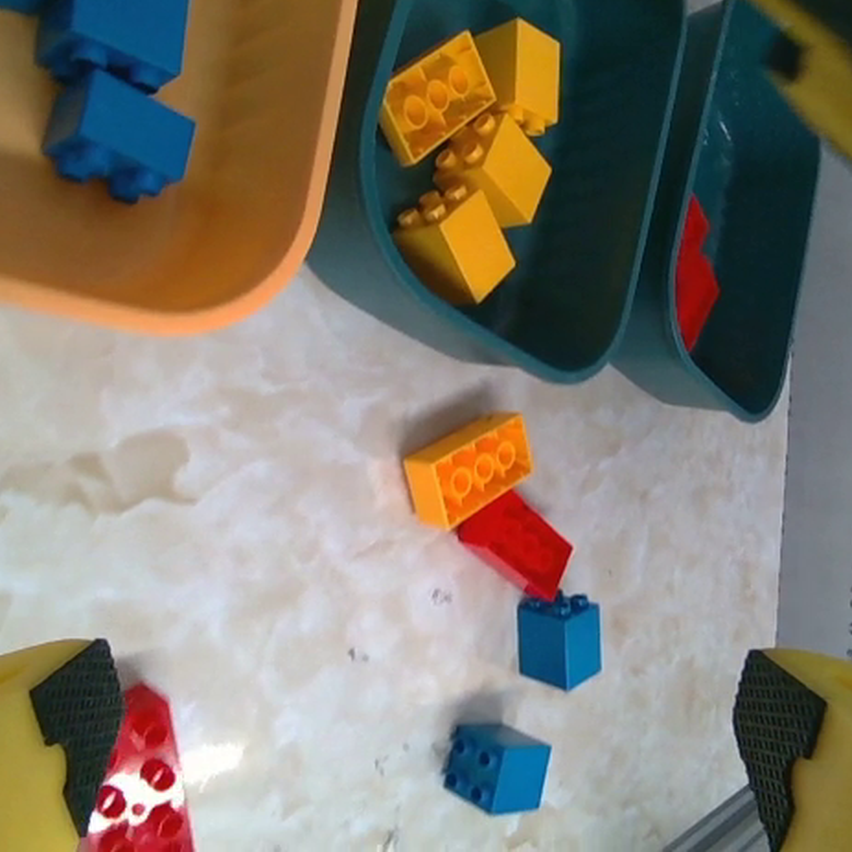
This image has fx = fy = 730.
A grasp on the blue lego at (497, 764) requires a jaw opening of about 5cm.
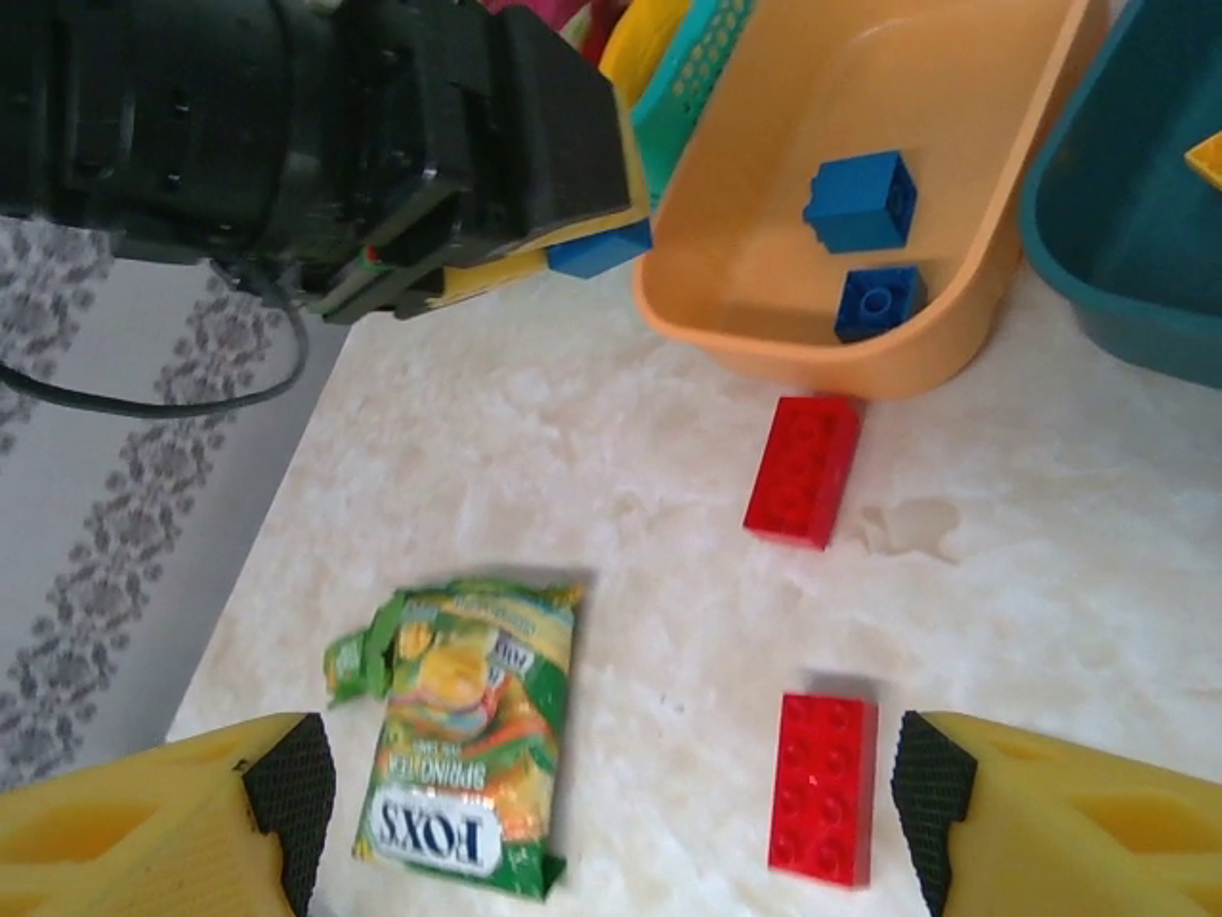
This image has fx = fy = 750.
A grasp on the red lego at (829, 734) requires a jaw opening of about 3cm.
